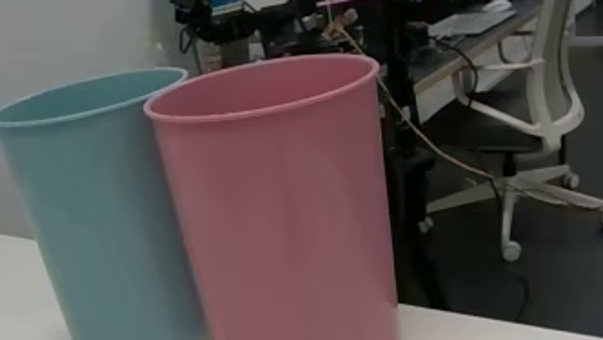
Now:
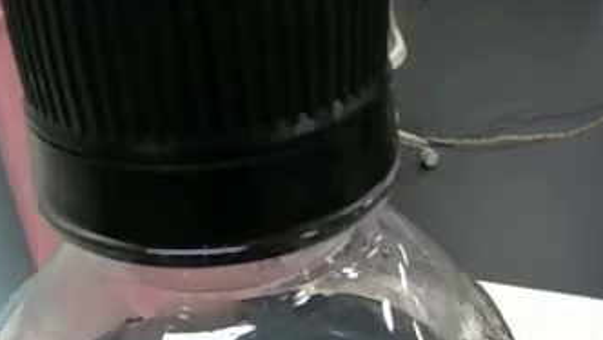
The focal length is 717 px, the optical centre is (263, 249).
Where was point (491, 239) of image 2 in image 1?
out of view
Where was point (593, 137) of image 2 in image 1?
out of view
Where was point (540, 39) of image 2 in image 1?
out of view
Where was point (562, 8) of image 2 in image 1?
out of view
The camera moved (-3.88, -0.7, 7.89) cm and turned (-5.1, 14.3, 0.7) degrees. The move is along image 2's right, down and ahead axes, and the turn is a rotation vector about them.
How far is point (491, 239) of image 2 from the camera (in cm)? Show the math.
Match in image 1: out of view, so can't triangulate
Depth ≈ 214.9 cm
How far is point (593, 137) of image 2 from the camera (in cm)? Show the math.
Match in image 1: out of view, so can't triangulate
Depth ≈ 272.5 cm
